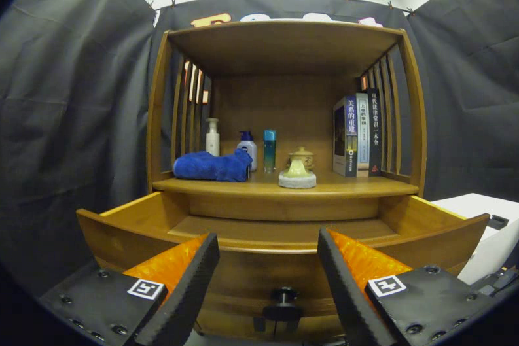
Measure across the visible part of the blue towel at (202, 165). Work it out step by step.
Physical size ≈ 18.1 cm
Edges: (173, 165), (250, 165)
Size in the image = 250 − 173 = 77 px
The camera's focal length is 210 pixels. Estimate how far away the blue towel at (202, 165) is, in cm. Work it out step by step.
Depth = focal length × physical size / size in the image = 210 × 18.1 / 77 = 49.4 cm
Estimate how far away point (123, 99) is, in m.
1.003
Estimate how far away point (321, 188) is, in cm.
42.4
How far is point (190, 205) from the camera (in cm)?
51.3
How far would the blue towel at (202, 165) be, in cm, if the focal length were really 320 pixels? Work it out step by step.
Depth = focal length × physical size / size in the image = 320 × 18.1 / 77 = 75.2 cm
